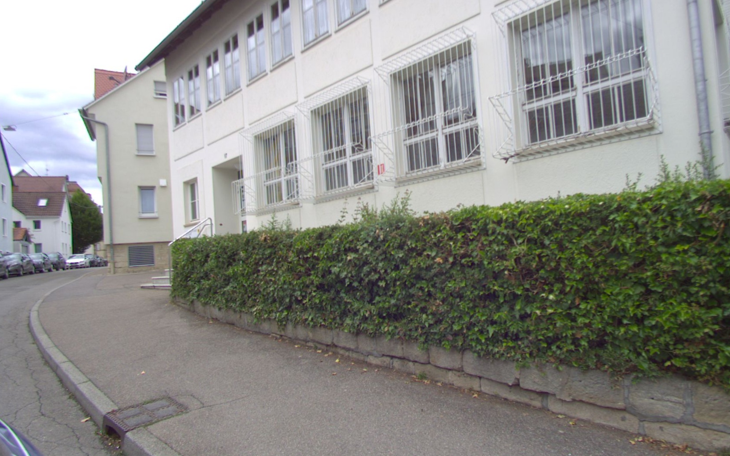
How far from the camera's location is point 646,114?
5.40 metres

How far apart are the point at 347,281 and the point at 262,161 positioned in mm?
7925

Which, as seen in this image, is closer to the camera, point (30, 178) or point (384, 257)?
point (384, 257)

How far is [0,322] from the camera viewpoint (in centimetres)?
857

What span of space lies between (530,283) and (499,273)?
25 cm

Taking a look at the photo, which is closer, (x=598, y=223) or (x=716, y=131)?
(x=598, y=223)

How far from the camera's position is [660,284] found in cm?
274

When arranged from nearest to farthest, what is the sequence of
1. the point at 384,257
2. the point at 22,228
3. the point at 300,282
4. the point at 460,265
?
the point at 460,265 < the point at 384,257 < the point at 300,282 < the point at 22,228

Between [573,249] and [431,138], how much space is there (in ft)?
16.6

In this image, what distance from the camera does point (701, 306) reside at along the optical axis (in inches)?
111

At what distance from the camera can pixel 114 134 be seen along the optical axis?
802 inches

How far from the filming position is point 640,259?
9.00 feet

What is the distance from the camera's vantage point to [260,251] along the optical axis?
5841 mm

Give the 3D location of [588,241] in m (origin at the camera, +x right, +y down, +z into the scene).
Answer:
(1.56, 0.09, 3.03)

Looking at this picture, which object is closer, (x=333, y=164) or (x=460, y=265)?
(x=460, y=265)

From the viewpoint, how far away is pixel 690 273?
2.58 meters

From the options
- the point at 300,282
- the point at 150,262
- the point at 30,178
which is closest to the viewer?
the point at 300,282

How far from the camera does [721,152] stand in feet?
15.8

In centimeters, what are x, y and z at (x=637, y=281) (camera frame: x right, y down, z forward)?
(173, 33, 276)

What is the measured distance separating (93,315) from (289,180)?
4957mm

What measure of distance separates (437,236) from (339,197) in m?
5.31

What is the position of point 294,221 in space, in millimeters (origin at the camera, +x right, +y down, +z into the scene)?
(-1642, -141, 10280)

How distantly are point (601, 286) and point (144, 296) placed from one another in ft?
33.7
